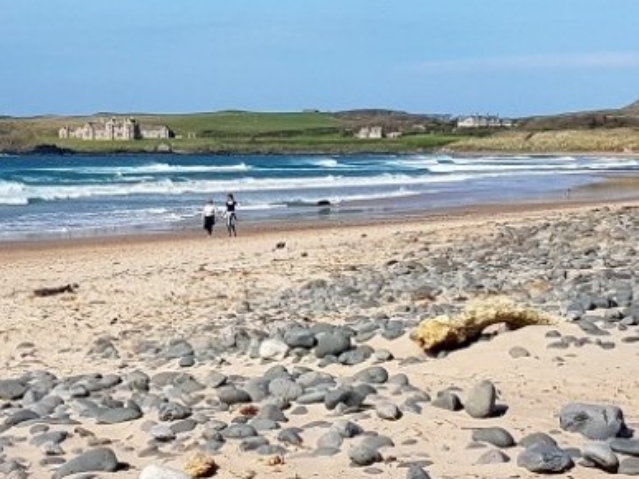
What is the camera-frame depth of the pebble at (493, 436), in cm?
589.5
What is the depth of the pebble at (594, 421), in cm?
599.6
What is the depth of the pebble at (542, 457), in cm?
549.2
